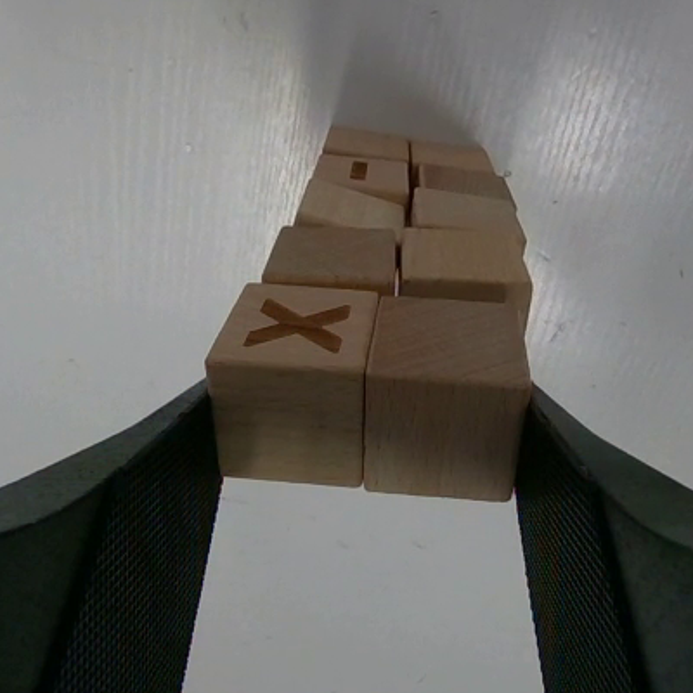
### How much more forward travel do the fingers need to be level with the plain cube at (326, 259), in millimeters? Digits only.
28

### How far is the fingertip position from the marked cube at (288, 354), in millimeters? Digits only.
27

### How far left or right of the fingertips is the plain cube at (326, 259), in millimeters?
11 left

